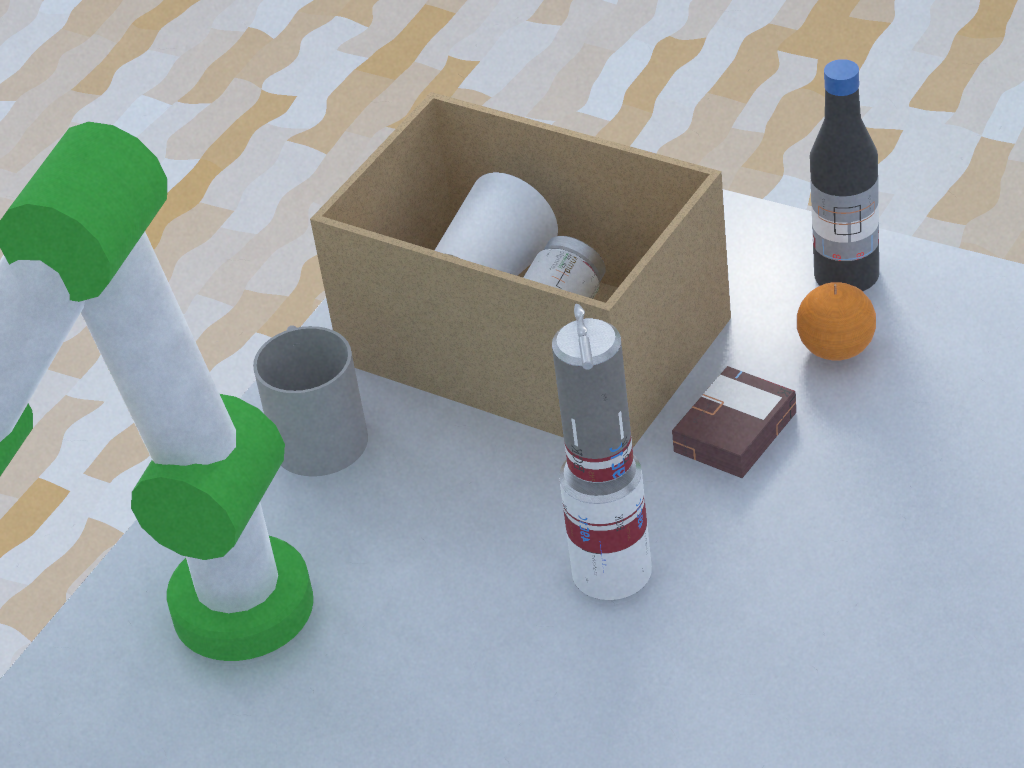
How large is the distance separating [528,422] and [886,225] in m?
1.39

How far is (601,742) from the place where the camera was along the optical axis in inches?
79.18

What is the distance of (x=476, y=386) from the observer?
7.498ft

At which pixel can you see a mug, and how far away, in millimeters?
(312, 399), 2203 millimeters

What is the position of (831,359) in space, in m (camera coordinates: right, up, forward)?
(0.282, 0.022, 2.283)

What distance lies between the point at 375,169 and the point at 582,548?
17.22 inches

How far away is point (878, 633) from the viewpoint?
206.2 cm

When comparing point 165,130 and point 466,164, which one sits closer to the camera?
point 466,164

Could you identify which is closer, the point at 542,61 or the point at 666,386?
the point at 666,386

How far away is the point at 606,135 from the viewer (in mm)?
3770

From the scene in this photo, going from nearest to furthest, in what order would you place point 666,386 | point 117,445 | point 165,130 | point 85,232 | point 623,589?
point 85,232 < point 623,589 < point 666,386 < point 117,445 < point 165,130

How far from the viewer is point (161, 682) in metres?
2.11

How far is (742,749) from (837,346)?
430 millimetres

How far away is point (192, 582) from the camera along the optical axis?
2137mm

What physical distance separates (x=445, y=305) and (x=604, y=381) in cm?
30.0

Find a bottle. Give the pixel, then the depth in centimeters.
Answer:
(844, 186), 228.0 centimeters

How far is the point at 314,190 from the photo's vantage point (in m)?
3.75

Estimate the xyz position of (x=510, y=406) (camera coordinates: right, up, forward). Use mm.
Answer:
(-1, -20, 2278)

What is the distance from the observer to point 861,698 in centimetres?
201.5
